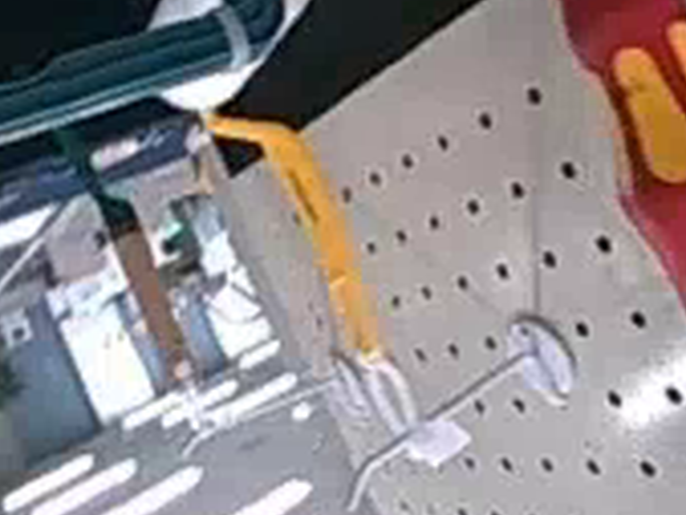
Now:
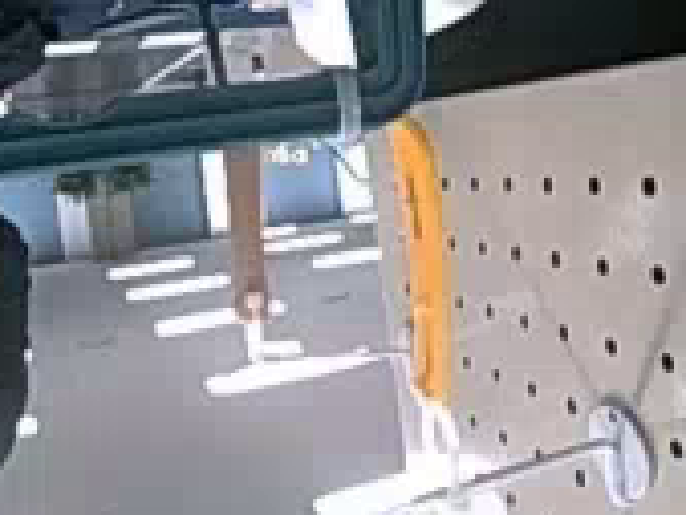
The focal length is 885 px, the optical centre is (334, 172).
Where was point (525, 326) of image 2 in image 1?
[429, 295]
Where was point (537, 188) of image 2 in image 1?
[400, 169]
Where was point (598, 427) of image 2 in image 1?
[515, 345]
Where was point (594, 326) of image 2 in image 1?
[485, 262]
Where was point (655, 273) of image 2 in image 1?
[515, 190]
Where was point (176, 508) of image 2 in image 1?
out of view
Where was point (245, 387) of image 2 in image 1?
out of view
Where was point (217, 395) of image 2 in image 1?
out of view
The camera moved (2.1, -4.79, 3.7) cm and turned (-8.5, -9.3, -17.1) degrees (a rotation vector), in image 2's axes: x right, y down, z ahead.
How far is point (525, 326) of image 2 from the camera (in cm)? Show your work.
Same point in image 1: (429, 295)
Lens distortion: small
Corrected for the turn = (429, 295) rotated by (8.5, 9.3, 17.1) degrees = (552, 211)
Shift in y = 211 − 326 = -115 px
Pixels from centre = 211 − 172 = 39 px
Depth = (focal length × move down − pixels from centre × move ahead) ÷ shift = (885 × (-4.79) − 39 × 3.7) ÷ (-115) = (-4239.15 − 144.3) ÷ (-115) = -4383.45 ÷ (-115) = 38.1 cm
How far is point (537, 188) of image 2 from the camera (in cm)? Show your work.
Same point in image 1: (400, 169)
Lens distortion: small
Corrected for the turn = (400, 169) rotated by (8.5, 9.3, 17.1) degrees = (565, 79)
Shift in y = 79 − 188 = -109 px
Pixels from centre = 79 − 172 = -93 px
Depth = (focal length × move down − pixels from centre × move ahead) ÷ shift = (885 × (-4.79) − (-93) × 3.7) ÷ (-109) = (-4239.15 − (-344.1)) ÷ (-109) = -3895.05 ÷ (-109) = 35.7 cm
